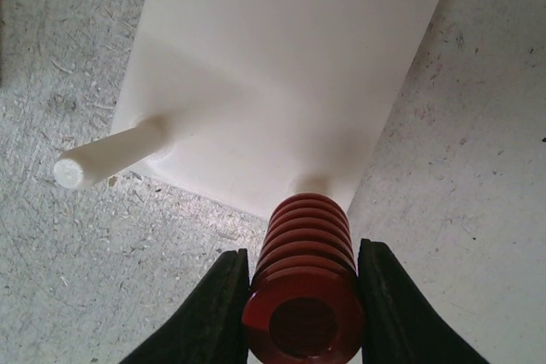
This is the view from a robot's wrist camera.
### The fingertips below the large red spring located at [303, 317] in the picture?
No.

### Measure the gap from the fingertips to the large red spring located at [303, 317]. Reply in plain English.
Straight-line range from the fingertips to the large red spring located at [303, 317]: 0.5 in.

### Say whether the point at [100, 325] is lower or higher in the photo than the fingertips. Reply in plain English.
In the photo, the point at [100, 325] appears lower than the fingertips.

